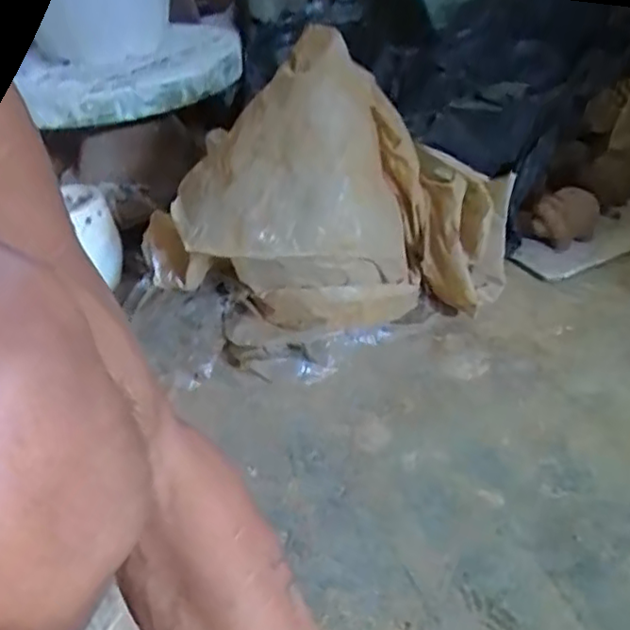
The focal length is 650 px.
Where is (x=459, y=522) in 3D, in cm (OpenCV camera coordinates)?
(13.8, 19.8, 62.4)

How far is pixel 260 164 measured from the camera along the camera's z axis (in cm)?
73.6

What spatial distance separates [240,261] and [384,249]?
0.173 m

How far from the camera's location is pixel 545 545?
587mm

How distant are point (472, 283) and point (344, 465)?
29.4 cm

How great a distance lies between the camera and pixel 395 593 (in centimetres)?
56.6

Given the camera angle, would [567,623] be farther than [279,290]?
No

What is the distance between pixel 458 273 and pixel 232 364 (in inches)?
12.24

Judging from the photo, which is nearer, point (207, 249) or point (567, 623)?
point (567, 623)

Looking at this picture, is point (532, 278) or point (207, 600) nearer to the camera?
point (207, 600)

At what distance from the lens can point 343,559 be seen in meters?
0.604

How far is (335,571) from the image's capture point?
1.945 ft

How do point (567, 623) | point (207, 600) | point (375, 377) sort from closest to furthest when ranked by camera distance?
point (207, 600) < point (567, 623) < point (375, 377)

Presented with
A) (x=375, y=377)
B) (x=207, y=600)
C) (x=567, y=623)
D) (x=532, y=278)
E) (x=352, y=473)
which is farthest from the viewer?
(x=532, y=278)

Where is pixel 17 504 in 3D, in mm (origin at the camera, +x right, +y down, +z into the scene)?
(-70, 44, 153)

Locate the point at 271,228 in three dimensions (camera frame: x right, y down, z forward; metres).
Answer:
(-0.050, -0.098, 0.738)

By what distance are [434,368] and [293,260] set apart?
0.739 ft

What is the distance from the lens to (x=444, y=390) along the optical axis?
0.767 m

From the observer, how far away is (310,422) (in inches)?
29.49

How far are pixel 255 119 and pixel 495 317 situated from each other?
0.396m

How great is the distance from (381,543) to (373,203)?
0.399 metres

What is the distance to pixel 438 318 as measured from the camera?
2.903 feet

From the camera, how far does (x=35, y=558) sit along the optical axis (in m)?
0.156
